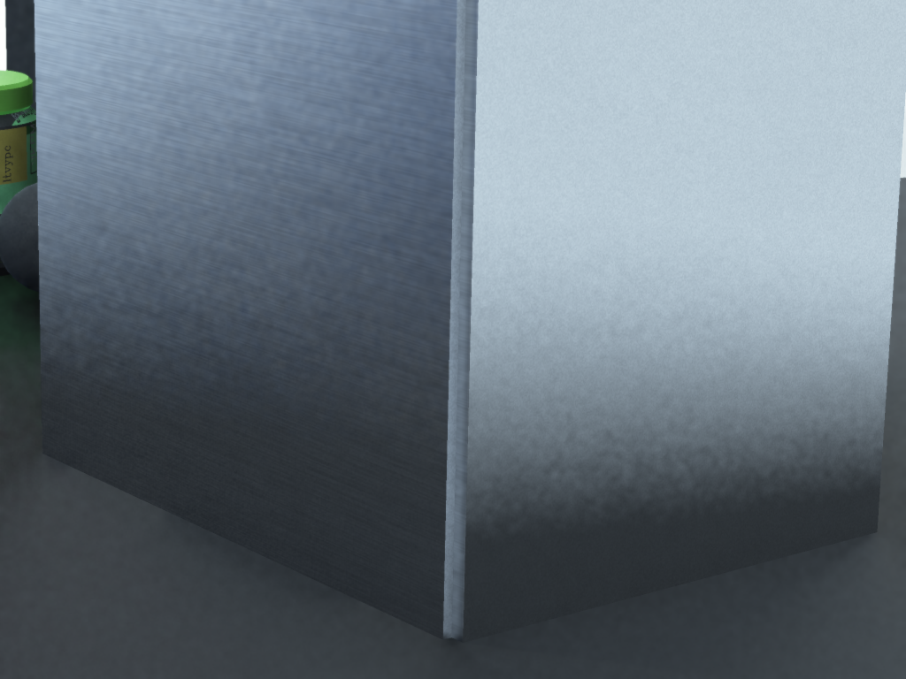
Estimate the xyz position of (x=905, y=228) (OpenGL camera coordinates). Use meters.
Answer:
(0.263, 0.064, -1.484)

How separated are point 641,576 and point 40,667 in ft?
0.67

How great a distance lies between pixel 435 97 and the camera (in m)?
0.78

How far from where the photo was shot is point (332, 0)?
0.82 metres

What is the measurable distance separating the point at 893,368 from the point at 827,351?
28.0 centimetres

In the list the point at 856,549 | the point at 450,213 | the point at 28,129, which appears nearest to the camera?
the point at 450,213

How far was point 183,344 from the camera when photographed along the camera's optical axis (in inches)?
36.01

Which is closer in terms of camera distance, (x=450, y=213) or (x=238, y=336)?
(x=450, y=213)

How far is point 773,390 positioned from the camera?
2.896 feet

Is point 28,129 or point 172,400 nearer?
point 172,400

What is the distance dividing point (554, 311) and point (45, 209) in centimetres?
25.6

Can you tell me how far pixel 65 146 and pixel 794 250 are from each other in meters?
0.28

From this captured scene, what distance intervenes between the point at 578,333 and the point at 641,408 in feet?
0.14

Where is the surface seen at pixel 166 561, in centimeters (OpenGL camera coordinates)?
(-9.9, -7.7, -88.5)

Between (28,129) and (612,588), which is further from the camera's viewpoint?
(28,129)

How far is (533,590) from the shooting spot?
2.722ft

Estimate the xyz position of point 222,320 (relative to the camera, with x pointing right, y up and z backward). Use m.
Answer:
(-0.080, 0.007, -0.892)

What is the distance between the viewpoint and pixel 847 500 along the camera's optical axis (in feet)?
3.02

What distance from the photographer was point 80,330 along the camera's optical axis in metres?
0.97

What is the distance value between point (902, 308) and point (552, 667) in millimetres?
541

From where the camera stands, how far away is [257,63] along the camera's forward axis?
2.802 feet

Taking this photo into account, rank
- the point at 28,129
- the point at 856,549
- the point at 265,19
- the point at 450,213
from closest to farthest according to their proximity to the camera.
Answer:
the point at 450,213 < the point at 265,19 < the point at 856,549 < the point at 28,129

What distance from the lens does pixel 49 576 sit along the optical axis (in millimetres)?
868
